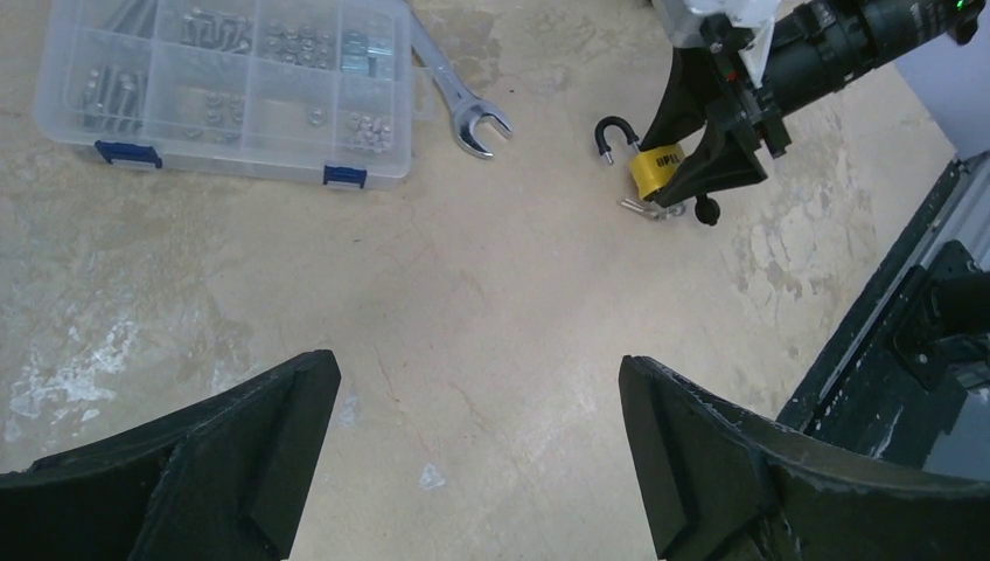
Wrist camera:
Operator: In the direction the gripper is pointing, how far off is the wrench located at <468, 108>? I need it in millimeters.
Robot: roughly 292 mm
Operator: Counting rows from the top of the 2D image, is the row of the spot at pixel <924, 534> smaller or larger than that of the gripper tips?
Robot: larger
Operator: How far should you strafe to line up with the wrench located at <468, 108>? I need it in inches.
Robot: left by 0.8 in
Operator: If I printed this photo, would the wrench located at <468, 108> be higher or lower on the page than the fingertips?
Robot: higher
